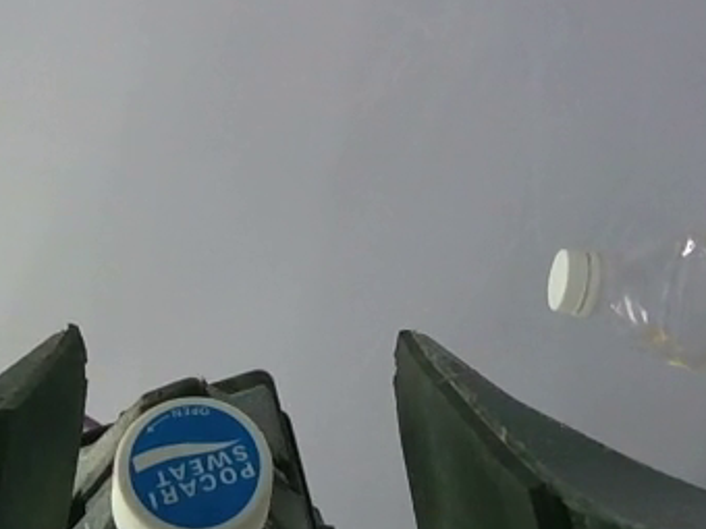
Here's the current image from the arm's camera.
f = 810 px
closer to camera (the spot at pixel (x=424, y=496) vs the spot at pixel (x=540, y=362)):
The spot at pixel (x=424, y=496).
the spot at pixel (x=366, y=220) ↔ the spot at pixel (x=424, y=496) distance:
70.7 cm.
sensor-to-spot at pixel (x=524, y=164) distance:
82.2 cm.
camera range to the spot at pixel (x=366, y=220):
82.5 cm.
